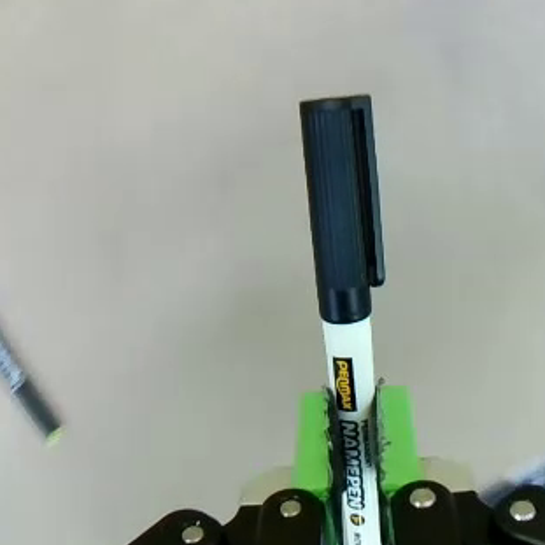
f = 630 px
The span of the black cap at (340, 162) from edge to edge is 1.4 cm.
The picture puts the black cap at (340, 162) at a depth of 12.8 cm.
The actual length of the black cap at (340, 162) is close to 4.7 cm.
